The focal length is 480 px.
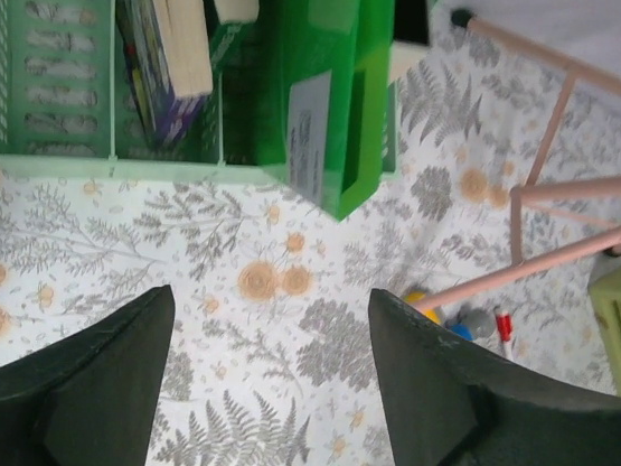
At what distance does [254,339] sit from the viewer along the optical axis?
0.475m

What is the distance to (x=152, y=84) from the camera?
30.2cm

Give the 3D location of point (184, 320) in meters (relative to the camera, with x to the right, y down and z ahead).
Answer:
(-0.120, 0.083, 0.446)

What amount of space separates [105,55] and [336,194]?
1.090ft

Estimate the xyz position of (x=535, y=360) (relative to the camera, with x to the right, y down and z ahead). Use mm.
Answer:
(285, 162, 629)

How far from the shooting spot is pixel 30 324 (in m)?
0.392

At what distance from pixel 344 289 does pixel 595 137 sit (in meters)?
0.428

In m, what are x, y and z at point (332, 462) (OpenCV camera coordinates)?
(0.023, 0.243, 0.510)

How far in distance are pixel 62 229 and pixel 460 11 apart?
49.2 centimetres

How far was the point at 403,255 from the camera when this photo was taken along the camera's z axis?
547mm

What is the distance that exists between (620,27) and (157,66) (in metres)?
0.504

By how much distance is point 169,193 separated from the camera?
1.443 ft

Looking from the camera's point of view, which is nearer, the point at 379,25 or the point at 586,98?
the point at 379,25

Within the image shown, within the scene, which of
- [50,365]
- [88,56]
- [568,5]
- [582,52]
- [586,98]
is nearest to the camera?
[50,365]

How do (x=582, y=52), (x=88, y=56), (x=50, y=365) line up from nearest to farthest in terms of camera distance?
(x=50, y=365)
(x=88, y=56)
(x=582, y=52)

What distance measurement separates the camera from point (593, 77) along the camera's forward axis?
45.6cm

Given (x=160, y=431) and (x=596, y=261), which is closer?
(x=160, y=431)

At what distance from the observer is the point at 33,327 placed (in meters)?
0.393

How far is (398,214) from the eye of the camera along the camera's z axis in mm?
545

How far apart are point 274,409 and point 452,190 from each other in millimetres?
317

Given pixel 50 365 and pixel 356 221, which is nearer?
pixel 50 365

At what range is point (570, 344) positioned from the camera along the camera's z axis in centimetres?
65.4

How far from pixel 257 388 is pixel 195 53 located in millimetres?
337
